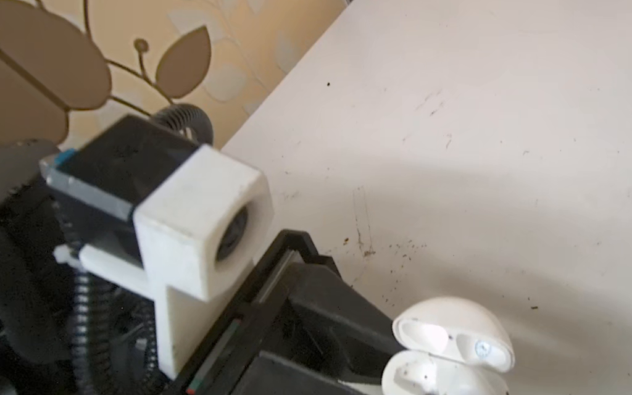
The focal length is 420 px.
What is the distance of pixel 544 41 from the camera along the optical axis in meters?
0.406

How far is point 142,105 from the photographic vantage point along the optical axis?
0.643 metres

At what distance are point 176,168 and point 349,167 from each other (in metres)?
0.331

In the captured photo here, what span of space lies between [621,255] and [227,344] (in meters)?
0.238

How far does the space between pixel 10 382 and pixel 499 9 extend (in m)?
0.541

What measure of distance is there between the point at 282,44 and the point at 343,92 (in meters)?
0.232

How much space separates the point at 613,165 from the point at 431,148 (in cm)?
17.1

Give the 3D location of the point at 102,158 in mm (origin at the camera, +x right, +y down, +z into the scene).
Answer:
(-57, -10, 138)

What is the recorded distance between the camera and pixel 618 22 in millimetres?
360

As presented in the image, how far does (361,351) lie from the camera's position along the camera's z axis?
6.76 inches

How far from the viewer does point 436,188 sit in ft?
1.190

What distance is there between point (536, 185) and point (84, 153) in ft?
0.945

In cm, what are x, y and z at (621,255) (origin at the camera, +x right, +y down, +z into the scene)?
(19.9, 3.5, 22.9)

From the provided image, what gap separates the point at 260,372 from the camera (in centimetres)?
15.9

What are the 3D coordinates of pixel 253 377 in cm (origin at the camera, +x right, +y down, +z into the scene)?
(-2.0, 6.0, 15.8)

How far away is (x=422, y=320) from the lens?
0.471 ft

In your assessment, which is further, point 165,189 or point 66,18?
point 66,18

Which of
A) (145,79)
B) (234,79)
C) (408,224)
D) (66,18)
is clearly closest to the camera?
(408,224)

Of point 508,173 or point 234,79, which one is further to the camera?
point 234,79

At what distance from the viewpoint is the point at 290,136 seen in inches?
22.40

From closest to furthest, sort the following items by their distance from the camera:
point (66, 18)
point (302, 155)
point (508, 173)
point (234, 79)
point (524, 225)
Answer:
point (524, 225)
point (508, 173)
point (302, 155)
point (66, 18)
point (234, 79)

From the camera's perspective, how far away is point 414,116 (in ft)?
1.470

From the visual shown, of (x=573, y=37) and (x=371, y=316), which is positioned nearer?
(x=371, y=316)
